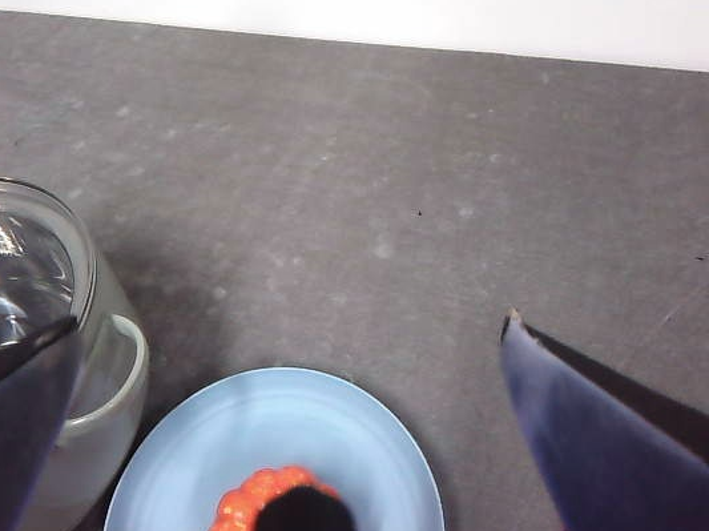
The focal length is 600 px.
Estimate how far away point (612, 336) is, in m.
0.445
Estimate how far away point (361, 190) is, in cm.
57.9
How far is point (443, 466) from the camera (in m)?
0.392
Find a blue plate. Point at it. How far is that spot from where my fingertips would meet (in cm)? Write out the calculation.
Where the fingertips would meet: pixel (293, 332), depth: about 13.4 cm
Blue plate: pixel (278, 417), depth: about 42.0 cm
Ahead = object depth - fingertip depth = 42.0 - 13.4 = 28.6 cm
Right of the fingertips: about -1.1 cm
Down from the fingertips: about 11.4 cm
Distance = sqrt(ahead^2 + right^2 + down^2) = sqrt(28.6^2 + (-1.1)^2 + 11.4^2) = 30.8 cm
